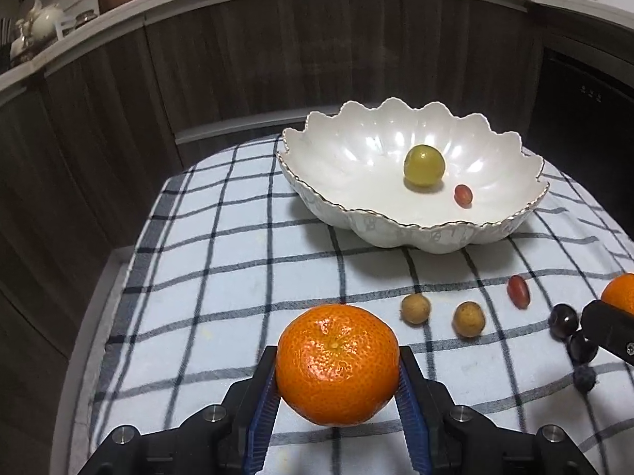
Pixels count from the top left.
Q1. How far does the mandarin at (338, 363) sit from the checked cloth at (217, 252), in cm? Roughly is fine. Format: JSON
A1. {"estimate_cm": 24}

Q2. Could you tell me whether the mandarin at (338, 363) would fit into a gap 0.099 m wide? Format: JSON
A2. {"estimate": true}

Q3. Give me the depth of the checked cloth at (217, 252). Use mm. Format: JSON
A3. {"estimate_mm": 292}

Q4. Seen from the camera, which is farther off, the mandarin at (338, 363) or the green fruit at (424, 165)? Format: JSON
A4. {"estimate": "green fruit"}

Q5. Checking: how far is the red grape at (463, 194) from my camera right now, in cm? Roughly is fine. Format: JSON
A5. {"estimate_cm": 31}

